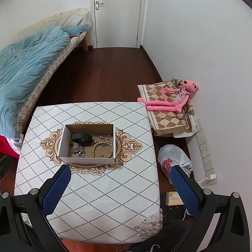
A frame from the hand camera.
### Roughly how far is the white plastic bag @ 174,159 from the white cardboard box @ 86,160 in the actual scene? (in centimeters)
~58.9 centimeters

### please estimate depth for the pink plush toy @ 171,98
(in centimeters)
~92.6 centimeters

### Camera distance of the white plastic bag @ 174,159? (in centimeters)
~71.7 centimeters

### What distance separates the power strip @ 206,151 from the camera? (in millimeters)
~621 millimeters

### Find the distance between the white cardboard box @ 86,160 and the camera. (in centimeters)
~34.5 centimeters

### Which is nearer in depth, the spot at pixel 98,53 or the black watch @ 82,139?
the black watch @ 82,139

